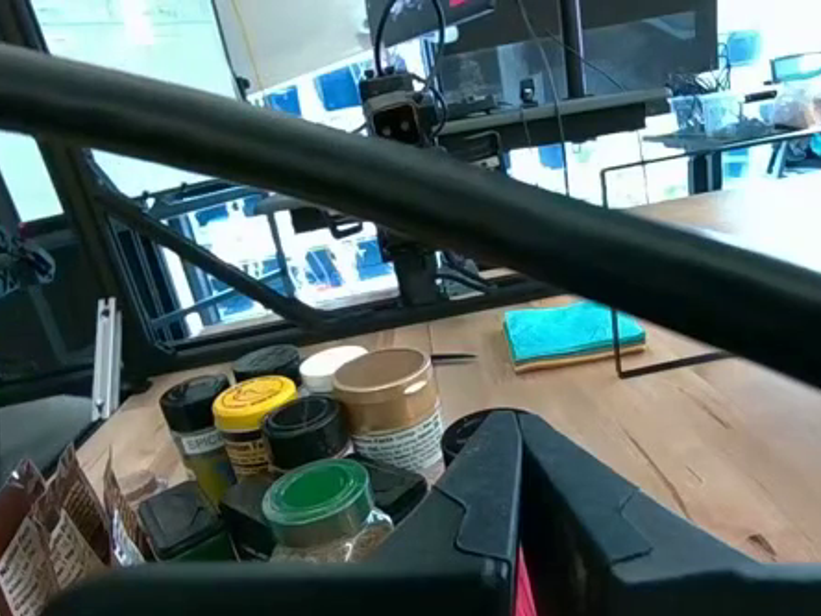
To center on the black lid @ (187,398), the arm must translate left.
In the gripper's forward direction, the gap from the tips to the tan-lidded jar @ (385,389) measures 8.2 inches.
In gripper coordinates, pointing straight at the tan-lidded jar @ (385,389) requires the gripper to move down.
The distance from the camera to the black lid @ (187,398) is 14.8 inches.
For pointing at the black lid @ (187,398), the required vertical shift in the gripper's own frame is down.
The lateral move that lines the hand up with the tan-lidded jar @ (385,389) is 2.1 inches left.
